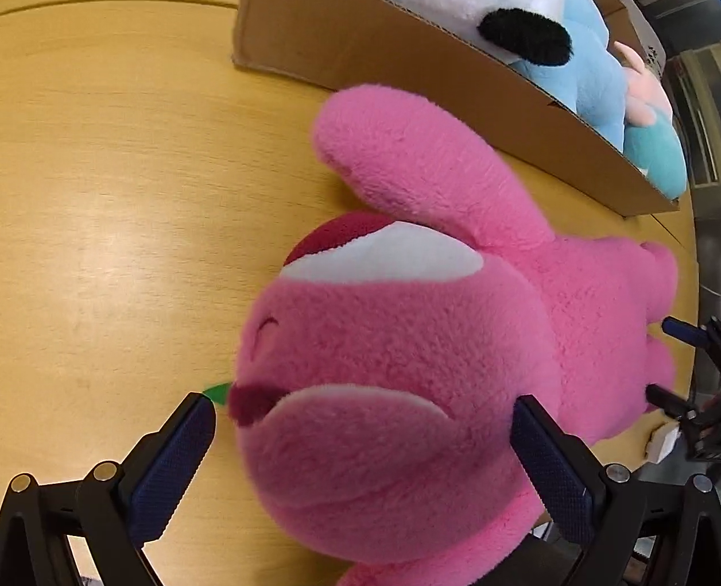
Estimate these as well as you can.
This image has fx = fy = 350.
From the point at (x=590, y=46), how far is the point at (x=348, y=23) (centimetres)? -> 20
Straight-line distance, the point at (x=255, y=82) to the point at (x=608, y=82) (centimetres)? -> 26
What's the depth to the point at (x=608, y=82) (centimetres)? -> 19
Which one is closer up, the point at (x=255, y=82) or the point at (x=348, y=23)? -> point at (x=348, y=23)
